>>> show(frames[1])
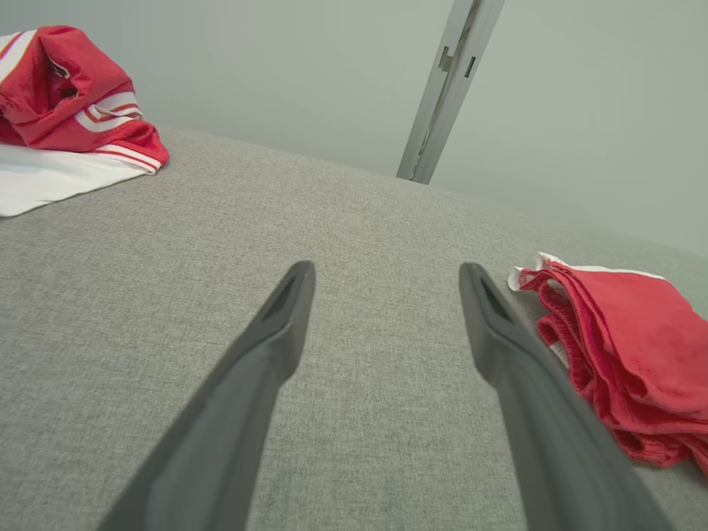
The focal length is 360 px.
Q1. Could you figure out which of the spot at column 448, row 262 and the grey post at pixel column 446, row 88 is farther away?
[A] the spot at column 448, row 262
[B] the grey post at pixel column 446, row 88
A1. B

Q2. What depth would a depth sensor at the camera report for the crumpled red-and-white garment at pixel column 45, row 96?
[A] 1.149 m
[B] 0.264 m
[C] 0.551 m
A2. B

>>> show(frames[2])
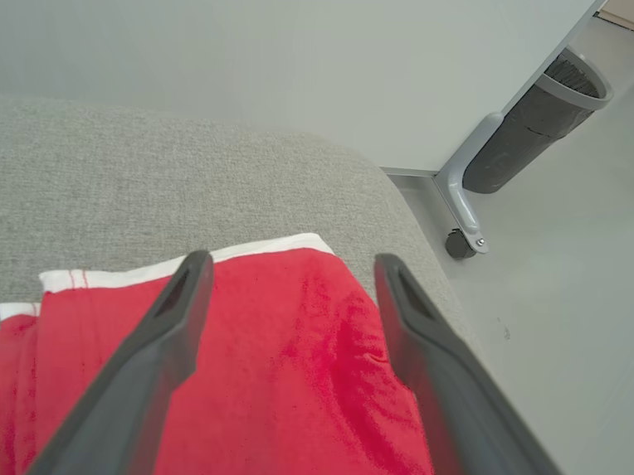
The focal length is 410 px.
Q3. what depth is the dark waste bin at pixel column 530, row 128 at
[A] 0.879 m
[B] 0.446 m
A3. A

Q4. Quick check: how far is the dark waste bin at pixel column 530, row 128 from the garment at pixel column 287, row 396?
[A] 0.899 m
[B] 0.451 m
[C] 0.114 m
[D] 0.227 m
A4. A

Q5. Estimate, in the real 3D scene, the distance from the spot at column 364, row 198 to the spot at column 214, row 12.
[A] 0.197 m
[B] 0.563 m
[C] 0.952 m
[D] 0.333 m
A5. D

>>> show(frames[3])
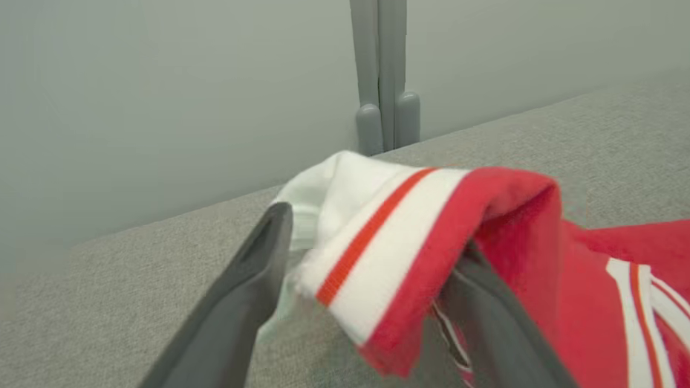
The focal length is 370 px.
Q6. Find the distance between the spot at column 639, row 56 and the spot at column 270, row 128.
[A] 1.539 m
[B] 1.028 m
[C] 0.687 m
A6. C

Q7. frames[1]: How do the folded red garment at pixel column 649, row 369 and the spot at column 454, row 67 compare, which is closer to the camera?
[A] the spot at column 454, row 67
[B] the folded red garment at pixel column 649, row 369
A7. B

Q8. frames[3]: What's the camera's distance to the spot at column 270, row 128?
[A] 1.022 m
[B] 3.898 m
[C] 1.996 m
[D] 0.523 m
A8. D

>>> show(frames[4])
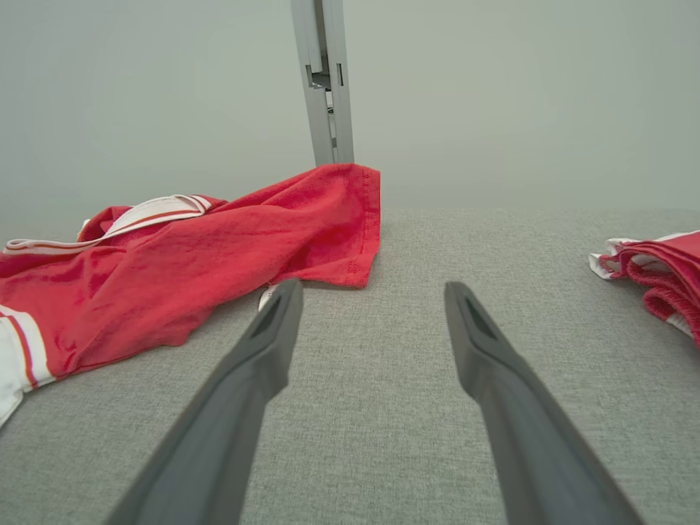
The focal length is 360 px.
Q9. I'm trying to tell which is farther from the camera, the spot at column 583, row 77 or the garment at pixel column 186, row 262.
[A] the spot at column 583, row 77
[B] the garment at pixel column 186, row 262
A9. A

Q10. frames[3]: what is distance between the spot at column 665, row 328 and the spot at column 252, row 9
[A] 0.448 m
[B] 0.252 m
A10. A

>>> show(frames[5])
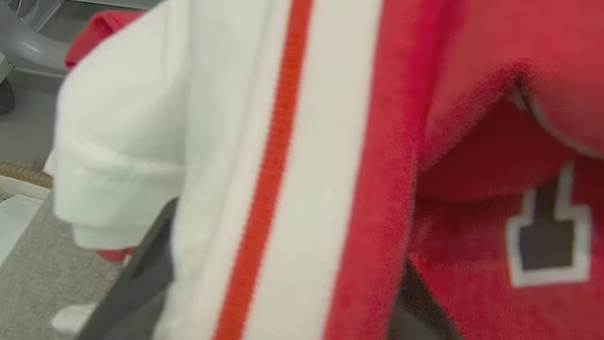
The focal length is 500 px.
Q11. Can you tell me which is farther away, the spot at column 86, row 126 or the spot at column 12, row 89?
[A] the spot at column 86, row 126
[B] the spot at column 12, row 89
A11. B

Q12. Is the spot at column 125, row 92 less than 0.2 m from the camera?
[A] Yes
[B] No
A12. A

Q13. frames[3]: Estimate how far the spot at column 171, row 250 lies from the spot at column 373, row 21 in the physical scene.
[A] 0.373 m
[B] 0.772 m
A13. A

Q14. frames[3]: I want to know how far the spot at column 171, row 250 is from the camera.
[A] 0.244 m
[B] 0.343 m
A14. A

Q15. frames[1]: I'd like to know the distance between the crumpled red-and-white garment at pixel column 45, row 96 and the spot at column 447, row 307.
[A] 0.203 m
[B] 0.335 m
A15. B

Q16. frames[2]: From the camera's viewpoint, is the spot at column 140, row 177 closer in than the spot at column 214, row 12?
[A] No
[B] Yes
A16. B

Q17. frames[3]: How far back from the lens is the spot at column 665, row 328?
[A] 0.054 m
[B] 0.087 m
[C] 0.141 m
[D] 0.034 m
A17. C

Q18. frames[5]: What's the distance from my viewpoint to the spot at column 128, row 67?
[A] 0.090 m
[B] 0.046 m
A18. A

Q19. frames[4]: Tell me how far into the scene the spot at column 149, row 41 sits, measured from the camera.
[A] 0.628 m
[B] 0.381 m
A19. A

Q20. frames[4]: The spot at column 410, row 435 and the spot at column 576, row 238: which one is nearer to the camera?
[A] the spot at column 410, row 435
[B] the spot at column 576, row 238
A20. A

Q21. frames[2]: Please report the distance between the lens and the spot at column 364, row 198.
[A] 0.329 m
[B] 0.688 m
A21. A

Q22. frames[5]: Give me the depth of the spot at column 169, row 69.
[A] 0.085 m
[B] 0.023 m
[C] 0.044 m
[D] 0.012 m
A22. A

